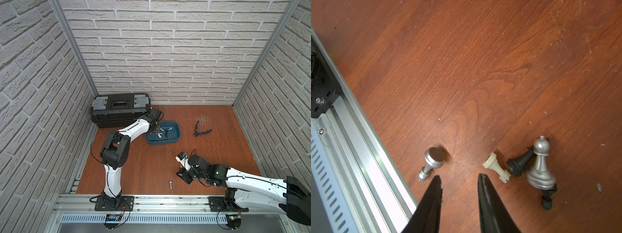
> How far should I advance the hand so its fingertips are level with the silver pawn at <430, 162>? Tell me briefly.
The silver pawn at <430, 162> is 5.4 centimetres ahead.
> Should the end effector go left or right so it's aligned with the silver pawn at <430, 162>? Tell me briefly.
left
